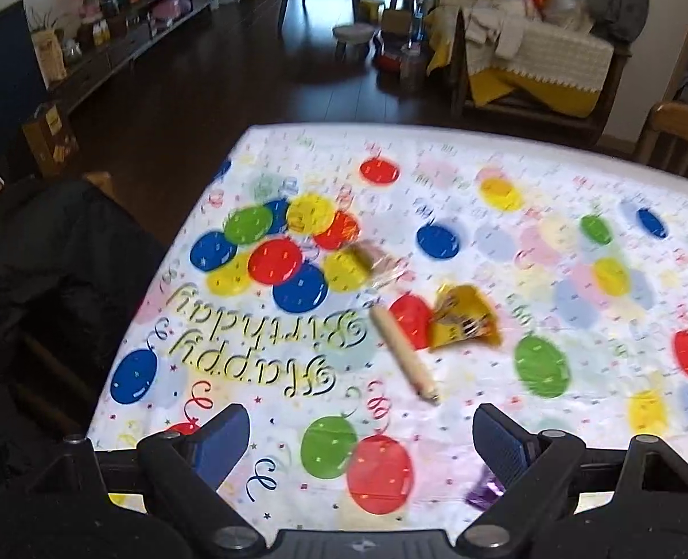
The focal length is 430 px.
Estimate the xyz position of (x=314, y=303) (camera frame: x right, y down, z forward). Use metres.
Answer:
(-0.022, 0.018, 0.328)

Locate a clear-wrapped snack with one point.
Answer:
(381, 264)

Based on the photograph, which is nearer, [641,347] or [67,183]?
[641,347]

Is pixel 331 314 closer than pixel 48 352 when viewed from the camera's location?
Yes

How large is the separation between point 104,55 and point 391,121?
1.834 meters

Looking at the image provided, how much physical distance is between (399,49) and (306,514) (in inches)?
103.00

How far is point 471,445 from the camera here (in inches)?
10.01

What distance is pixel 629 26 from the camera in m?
1.400

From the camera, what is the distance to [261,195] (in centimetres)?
41.1

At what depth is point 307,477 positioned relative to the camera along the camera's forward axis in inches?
9.52

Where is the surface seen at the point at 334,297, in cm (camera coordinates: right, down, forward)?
(-0.8, 1.3, 33.3)

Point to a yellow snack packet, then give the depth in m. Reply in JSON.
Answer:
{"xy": [461, 316], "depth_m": 0.288}

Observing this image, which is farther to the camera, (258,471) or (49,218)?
(49,218)

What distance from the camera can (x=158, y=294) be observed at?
1.085 feet

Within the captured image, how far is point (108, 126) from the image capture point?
78.67 inches

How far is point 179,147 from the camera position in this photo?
5.913 ft

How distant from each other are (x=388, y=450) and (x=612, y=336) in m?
0.214

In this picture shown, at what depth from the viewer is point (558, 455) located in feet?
0.270

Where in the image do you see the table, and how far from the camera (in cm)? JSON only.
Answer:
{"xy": [567, 155], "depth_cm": 48.5}

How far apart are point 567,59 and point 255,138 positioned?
5.701 ft

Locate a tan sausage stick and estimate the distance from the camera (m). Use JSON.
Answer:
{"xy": [405, 354], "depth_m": 0.294}
